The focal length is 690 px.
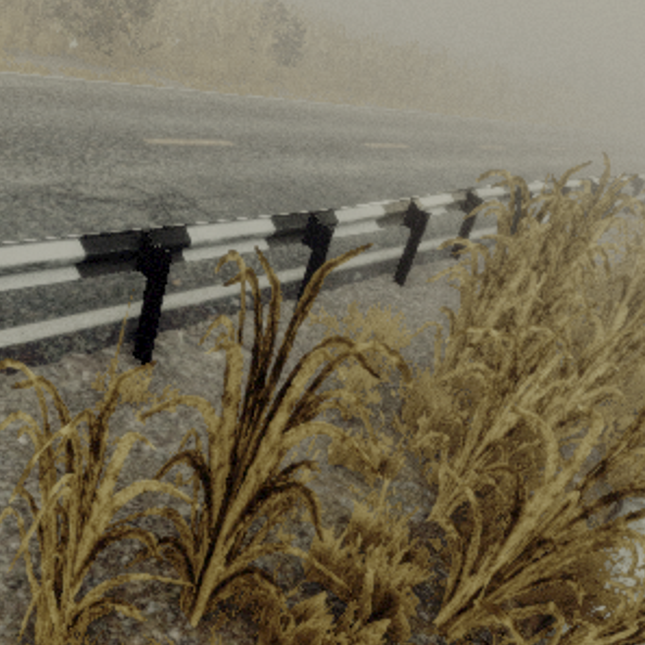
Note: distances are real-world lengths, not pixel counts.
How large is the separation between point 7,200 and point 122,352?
2.42 m

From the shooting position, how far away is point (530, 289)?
18.6ft

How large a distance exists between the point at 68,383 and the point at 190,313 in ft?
4.95

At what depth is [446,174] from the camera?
47.2 ft

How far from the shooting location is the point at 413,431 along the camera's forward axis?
5473 millimetres

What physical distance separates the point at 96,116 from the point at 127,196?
3.30 metres

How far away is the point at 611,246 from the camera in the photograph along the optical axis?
22.3 ft

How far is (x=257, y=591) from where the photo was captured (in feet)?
11.0

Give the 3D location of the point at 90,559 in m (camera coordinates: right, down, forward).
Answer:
(-0.92, 0.93, 2.61)

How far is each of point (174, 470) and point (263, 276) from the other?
3.14m

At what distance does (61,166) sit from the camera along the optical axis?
7.86 m

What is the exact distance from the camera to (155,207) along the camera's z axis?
7656 mm

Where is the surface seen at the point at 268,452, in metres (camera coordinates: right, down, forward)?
(-0.22, 0.52, 2.69)

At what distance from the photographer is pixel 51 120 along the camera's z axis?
938cm

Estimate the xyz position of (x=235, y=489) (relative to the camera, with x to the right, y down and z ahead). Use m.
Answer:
(-0.37, 0.71, 2.86)

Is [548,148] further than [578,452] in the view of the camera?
Yes

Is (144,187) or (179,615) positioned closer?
(179,615)

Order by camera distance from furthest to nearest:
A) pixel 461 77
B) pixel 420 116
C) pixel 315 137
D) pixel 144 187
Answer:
pixel 461 77 > pixel 420 116 > pixel 315 137 > pixel 144 187

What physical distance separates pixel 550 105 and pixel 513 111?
4.56 metres

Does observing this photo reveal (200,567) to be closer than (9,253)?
Yes

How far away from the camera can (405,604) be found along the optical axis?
11.3 ft

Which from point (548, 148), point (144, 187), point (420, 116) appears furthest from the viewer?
point (548, 148)
